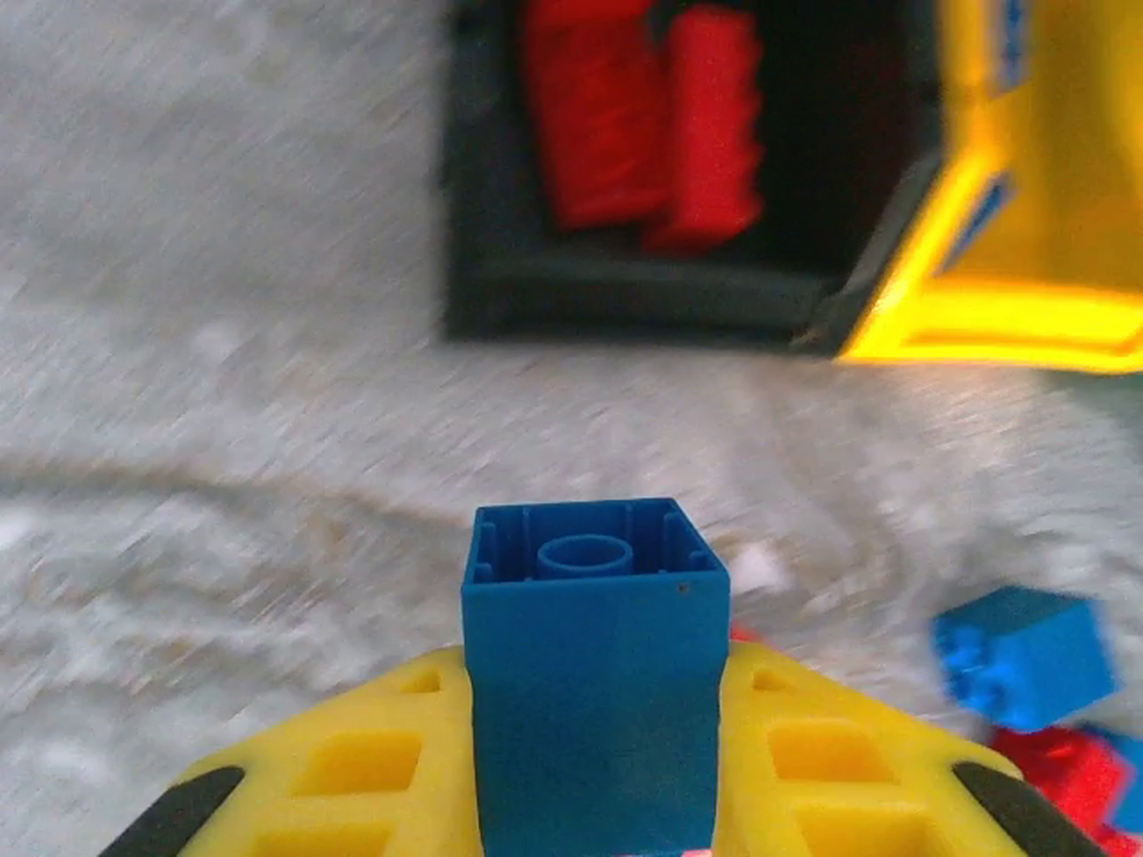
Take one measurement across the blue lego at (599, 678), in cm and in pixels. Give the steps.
Actual size ≈ 2.9 cm
Edges: (473, 685), (721, 672)
Size in the image = √((721 − 473)² + (685 − 672)²) = 248 px
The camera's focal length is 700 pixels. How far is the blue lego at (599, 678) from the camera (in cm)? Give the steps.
Distance from the camera = focal length × actual size / size in the image = 700 × 2.9 / 248 = 8.2 cm
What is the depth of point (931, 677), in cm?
24.6
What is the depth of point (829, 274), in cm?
19.4
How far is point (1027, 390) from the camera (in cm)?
26.4
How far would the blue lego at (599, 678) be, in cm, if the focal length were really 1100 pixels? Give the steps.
Distance from the camera = focal length × actual size / size in the image = 1100 × 2.9 / 248 = 12.9 cm
